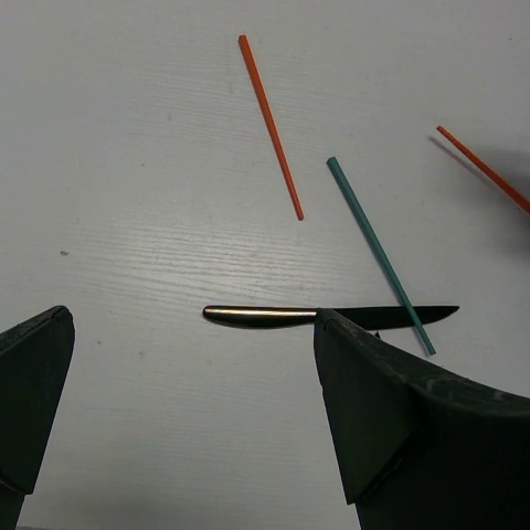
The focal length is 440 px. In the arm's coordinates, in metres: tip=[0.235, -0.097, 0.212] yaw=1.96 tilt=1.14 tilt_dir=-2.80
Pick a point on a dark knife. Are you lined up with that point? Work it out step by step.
Dark knife: pixel (393, 317)
Going straight down, the gripper lands at: (175, 354)
Error right in the picture ≈ 0.181 m
Error up in the picture ≈ 0.031 m
Picture right, in the arm's axes = (cos(yaw), sin(yaw)) = (cos(1.96), sin(1.96)) = (-0.379, 0.925)
Picture up, in the arm's axes = (-sin(yaw), cos(yaw)) = (-0.925, -0.379)
Move = error right * picture right + error up * picture up = 0.181 * (-0.379, 0.925) + 0.031 * (-0.925, -0.379) = (-0.097, 0.156) m
New position = tip + move = (0.235, -0.097) + (-0.097, 0.156) = (0.138, 0.059) m
Distance to move = sqrt((-0.097)^2 + 0.156^2) = 0.184 m
Lined up (within 0.02 m)? 0.184 >= 0.02, so no
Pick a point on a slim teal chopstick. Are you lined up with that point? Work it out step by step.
Slim teal chopstick: pixel (334, 166)
Going straight down, the gripper lands at: (175, 354)
Error right in the picture ≈ 0.138 m
Error up in the picture ≈ 0.166 m
Picture right, in the arm's axes = (cos(yaw), sin(yaw)) = (cos(1.96), sin(1.96)) = (-0.379, 0.925)
Picture up, in the arm's axes = (-sin(yaw), cos(yaw)) = (-0.925, -0.379)
Move = error right * picture right + error up * picture up = 0.138 * (-0.379, 0.925) + 0.166 * (-0.925, -0.379) = (-0.206, 0.065) m
New position = tip + move = (0.235, -0.097) + (-0.206, 0.065) = (0.029, -0.032) m
Distance to move = sqrt((-0.206)^2 + 0.065^2) = 0.216 m
Lined up (within 0.02 m)? 0.216 >= 0.02, so no
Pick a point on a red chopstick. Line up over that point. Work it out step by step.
Red chopstick: pixel (243, 41)
Going straight down, the gripper lands at: (175, 354)
Error right in the picture ≈ 0.058 m
Error up in the picture ≈ 0.292 m
Picture right, in the arm's axes = (cos(yaw), sin(yaw)) = (cos(1.96), sin(1.96)) = (-0.379, 0.925)
Picture up, in the arm's axes = (-sin(yaw), cos(yaw)) = (-0.925, -0.379)
Move = error right * picture right + error up * picture up = 0.058 * (-0.379, 0.925) + 0.292 * (-0.925, -0.379) = (-0.292, -0.057) m
New position = tip + move = (0.235, -0.097) + (-0.292, -0.057) = (-0.057, -0.154) m
Distance to move = sqrt((-0.292)^2 + (-0.057)^2) = 0.298 m
Lined up to begin with (within 0.02 m)? 0.298 >= 0.02, so no
